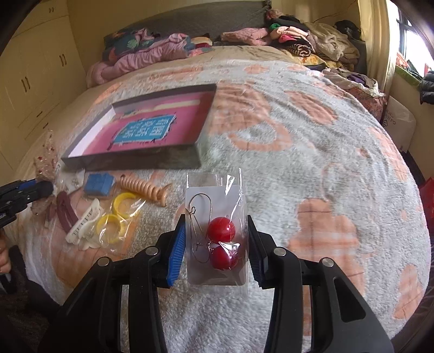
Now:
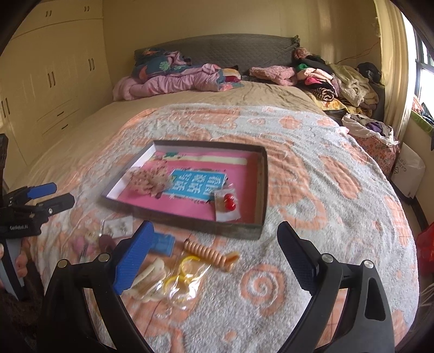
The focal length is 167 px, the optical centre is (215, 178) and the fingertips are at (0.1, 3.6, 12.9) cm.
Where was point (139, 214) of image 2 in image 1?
[90, 166]
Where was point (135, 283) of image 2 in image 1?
[74, 228]
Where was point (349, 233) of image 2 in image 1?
[324, 157]
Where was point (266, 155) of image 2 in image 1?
[218, 91]
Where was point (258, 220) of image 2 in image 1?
[192, 140]
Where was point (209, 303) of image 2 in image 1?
[141, 245]
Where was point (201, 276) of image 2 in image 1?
[135, 214]
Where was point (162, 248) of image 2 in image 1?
[98, 187]
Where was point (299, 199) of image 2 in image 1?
[254, 124]
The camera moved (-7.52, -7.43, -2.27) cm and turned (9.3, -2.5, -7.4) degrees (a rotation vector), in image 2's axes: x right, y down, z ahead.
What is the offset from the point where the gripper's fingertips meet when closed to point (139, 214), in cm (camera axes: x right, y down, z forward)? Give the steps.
Same point in image 1: (90, 166)
Lens distortion: too large to triangulate
Depth by eye ≈ 26.2 cm
Right of the camera ≈ -13.1 cm
Down from the camera ≈ 6.2 cm
Offset = (right, down, depth) − fingertips = (-13.1, 6.2, 26.2) − (0.1, 3.6, 12.9) = (-13.2, 2.6, 13.3) cm
If I closed now, would that point be between the fingertips? no
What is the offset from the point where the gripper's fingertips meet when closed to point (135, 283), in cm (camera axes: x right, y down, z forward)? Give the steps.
Same point in image 1: (74, 228)
Lens distortion: too large to triangulate
Depth by eye ≈ 16.9 cm
Right of the camera ≈ -10.5 cm
Down from the camera ≈ 13.8 cm
Offset = (right, down, depth) − fingertips = (-10.5, 13.8, 16.9) − (0.1, 3.6, 12.9) = (-10.6, 10.2, 4.0) cm
If I closed now, would that point be between the fingertips? no
